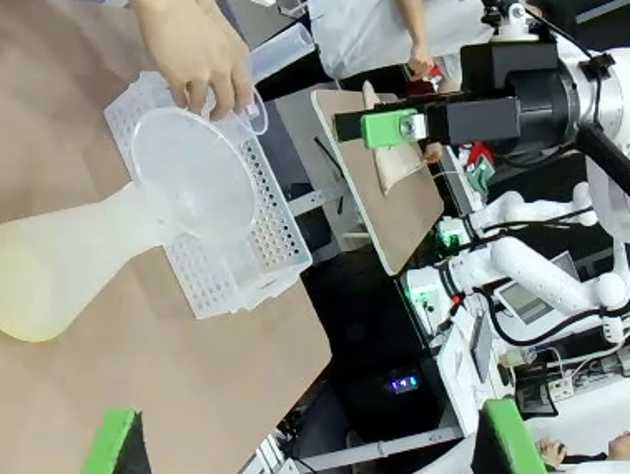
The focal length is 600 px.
What depth does the camera see pixel (298, 142) at?
A: 755.6 centimetres
B: 3350.2 centimetres
C: 358.9 centimetres
D: 1591.1 centimetres
-> C
For this image, is the camera closer to pixel (90, 340) or not, when compared with pixel (266, 187)?
A: Yes
B: No
-> A
Pixel (90, 340) from pixel (441, 296), distance?
A: 233.2 centimetres
B: 94.2 centimetres
C: 367.1 centimetres
D: 148.2 centimetres
-> D
I'd like the distance from the camera to pixel (108, 386).
A: 21.2 centimetres
B: 33.1 centimetres
C: 51.7 centimetres
D: 80.8 centimetres
-> C
